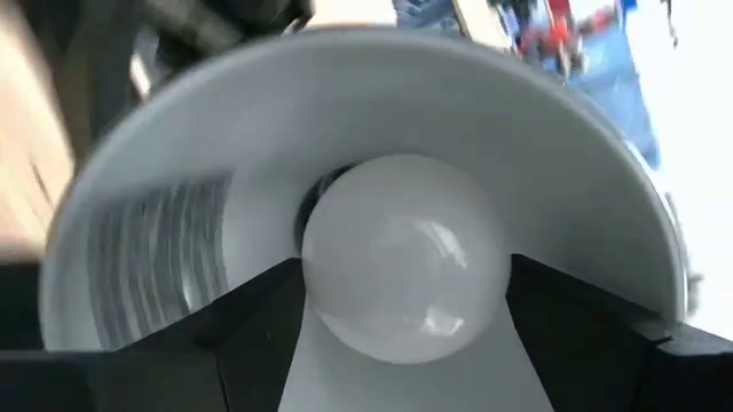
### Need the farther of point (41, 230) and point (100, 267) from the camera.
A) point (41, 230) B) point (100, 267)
A)

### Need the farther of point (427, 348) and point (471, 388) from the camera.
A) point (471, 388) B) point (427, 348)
A)

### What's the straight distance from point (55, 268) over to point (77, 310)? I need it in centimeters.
1.5 cm

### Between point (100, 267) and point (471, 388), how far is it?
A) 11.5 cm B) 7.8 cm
A)

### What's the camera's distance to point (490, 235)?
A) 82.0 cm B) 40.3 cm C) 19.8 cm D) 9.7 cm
D)

